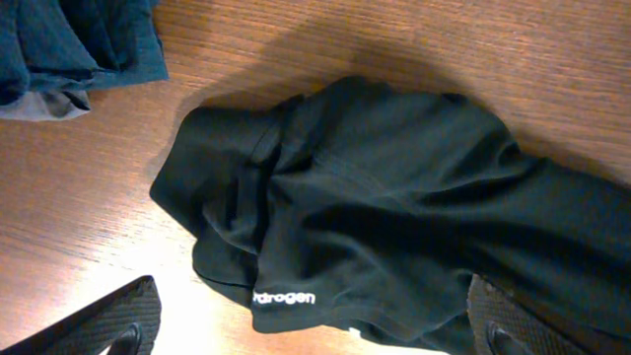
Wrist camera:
- In normalised coordinates running from -1 at the left edge to +1 at the right edge, is the cloth at pixel (80, 44)'s horizontal coordinate negative or positive?
= negative
- Hooking the cloth at pixel (80, 44) and towing it leftward across the picture would take it which way, away from the centre or toward the centre?
= away from the centre
